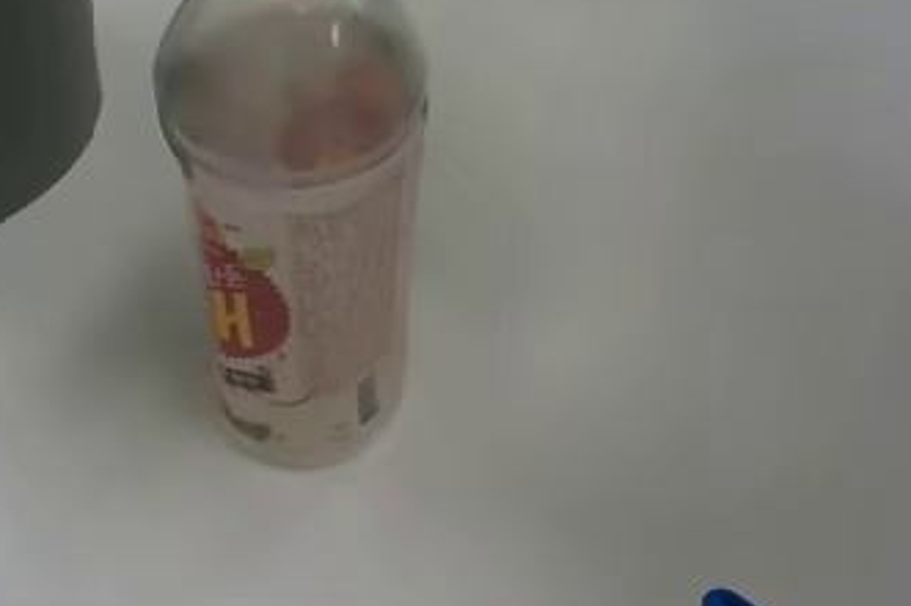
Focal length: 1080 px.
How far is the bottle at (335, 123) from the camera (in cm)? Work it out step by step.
True size ≈ 6.2 cm
Opposite edges: (176, 157), (424, 104)
Size in pixels = √((424 − 176)² + (157 − 104)²) = 254 px
Depth = focal length × true size / size in pixels = 1080 × 6.2 / 254 = 26.4 cm
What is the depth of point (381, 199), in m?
0.270
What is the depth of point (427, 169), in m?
0.442
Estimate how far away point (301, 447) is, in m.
0.355
